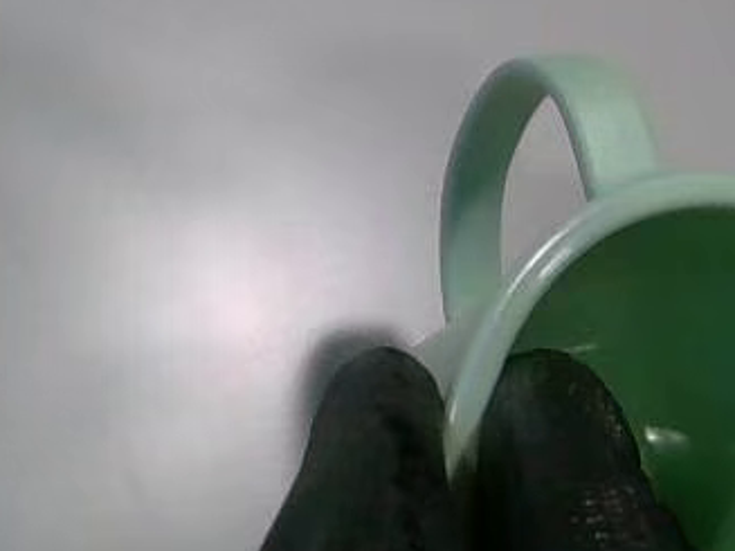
**Question:** Which is farther away in this picture, the surface at [86, 59] or the surface at [389, 482]?
**Answer:** the surface at [86, 59]

**Question:** What's the distance from my viewpoint to the surface at [551, 410]?
**Answer:** 0.077 m

**Question:** As seen in the photo, which lies farther from the camera: the surface at [234, 327] or the surface at [428, 376]?
**Answer:** the surface at [234, 327]

**Question:** Can you estimate how far the surface at [313, 297] is from the surface at [389, 482]?
**Answer:** 0.137 m

**Question:** Please report the distance between the lens and the surface at [313, 297].
**Answer:** 0.205 m

**Question:** What distance separates the surface at [706, 489] from the camera?
**Answer:** 0.148 m

